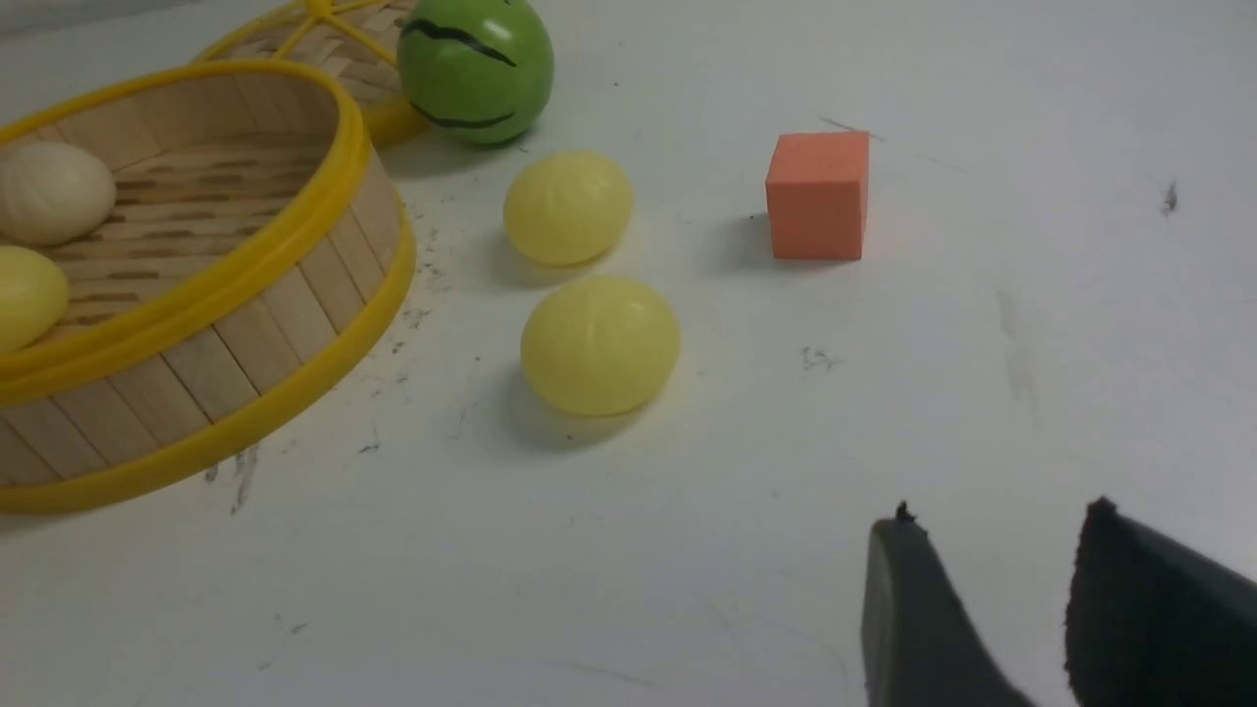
<question>Measured horizontally, which side edge of the photo is a shorter distance from the orange cube at x=818, y=173: left or right?</question>
<answer>Right</answer>
<question>In a vertically flipped version of this photo, is the orange cube at x=818, y=173 on the right or left?</question>
<answer>Right</answer>
